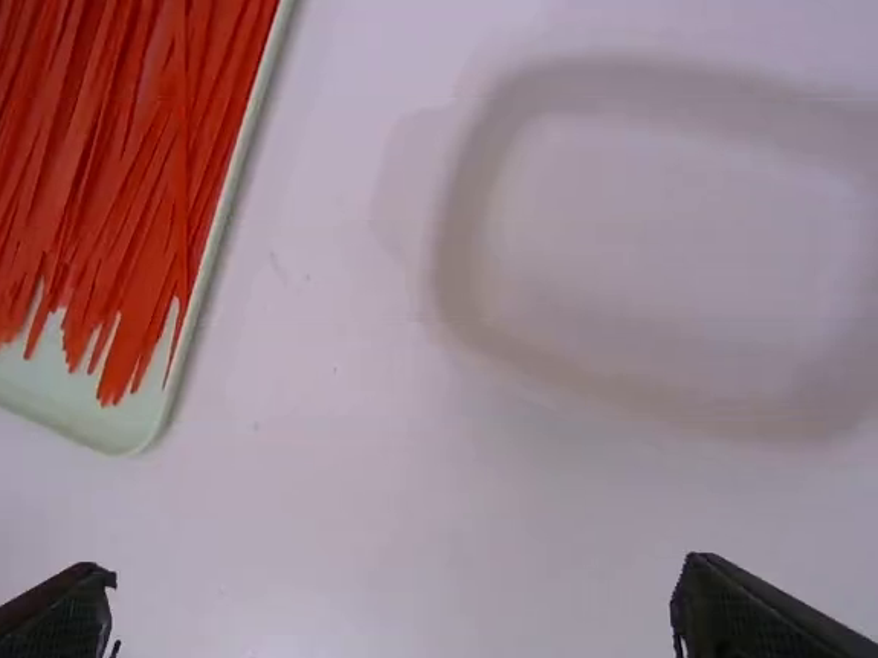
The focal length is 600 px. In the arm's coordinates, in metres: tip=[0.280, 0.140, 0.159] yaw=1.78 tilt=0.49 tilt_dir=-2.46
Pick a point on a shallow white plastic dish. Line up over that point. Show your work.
Shallow white plastic dish: pixel (38, 388)
Going straight down, the gripper lands at: (495, 439)
Error right in the picture: about -0.258 m
Error up in the picture: about 0.025 m
Picture right, in the arm's axes = (cos(yaw), sin(yaw)) = (cos(1.78), sin(1.78)) = (-0.208, 0.978)
Picture up, in the arm's axes = (-sin(yaw), cos(yaw)) = (-0.978, -0.208)
Move = error right * picture right + error up * picture up = -0.258 * (-0.208, 0.978) + 0.025 * (-0.978, -0.208) = (0.029, -0.258) m
Target = tip + move = (0.280, 0.140) + (0.029, -0.258) = (0.309, -0.118) m
Length of the move = sqrt(0.029^2 + (-0.258)^2) = 0.260 m
Lined up before the move (within 0.02 m)? 0.260 >= 0.02, so no
